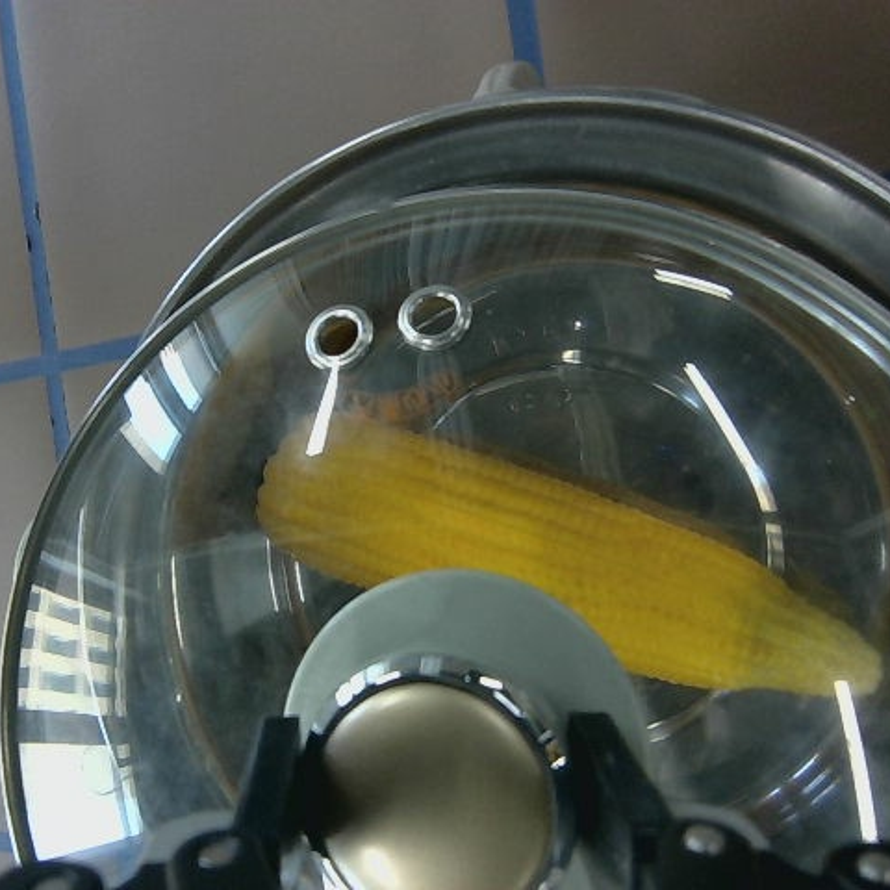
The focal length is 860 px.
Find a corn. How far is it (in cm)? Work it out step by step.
Position in the image: (551, 531)
Endpoints: (265, 469), (879, 666)
Size in pixels = √((879 − 265)² + (666 − 469)²) = 645 px
Actual size ≈ 16.4 cm
Depth = focal length × actual size / size in pixels = 860 × 16.4 / 645 = 21.9 cm
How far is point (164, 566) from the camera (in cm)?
24.4
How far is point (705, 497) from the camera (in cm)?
23.2
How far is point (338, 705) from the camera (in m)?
0.140
